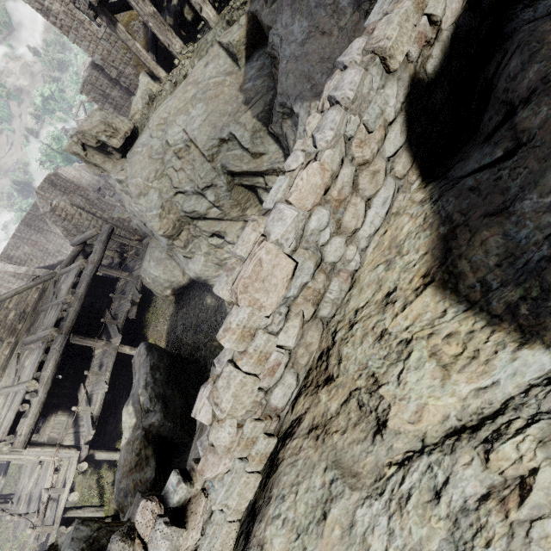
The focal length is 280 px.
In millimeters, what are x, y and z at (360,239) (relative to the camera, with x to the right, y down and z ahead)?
(491, -207, 1594)

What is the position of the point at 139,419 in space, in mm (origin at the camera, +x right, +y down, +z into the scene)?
(-4226, 4466, 8531)

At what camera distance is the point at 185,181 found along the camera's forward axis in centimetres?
959

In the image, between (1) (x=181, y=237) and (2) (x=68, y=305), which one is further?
(2) (x=68, y=305)

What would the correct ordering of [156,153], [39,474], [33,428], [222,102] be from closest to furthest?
[222,102], [156,153], [33,428], [39,474]

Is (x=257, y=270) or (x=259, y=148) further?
(x=259, y=148)

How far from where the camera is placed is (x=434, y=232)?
4.90 feet

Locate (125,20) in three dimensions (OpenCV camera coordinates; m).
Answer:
(-10.57, -17.95, 19.38)

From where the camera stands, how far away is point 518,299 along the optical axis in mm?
1148

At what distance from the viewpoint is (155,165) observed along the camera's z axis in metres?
10.3

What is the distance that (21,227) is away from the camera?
34250mm

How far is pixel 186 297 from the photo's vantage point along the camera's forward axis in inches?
582

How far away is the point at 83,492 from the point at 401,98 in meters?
22.2

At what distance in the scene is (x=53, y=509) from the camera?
11211 mm

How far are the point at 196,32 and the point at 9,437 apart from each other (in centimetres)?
1771

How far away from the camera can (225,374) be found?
134 cm

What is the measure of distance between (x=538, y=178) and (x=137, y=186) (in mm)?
11889

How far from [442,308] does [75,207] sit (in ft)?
83.3

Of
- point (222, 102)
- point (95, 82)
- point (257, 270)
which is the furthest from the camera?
point (95, 82)

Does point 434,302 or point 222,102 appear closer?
point 434,302

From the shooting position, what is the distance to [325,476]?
4.15ft

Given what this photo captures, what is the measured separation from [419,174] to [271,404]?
168 cm

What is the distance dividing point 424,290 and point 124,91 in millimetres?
32225
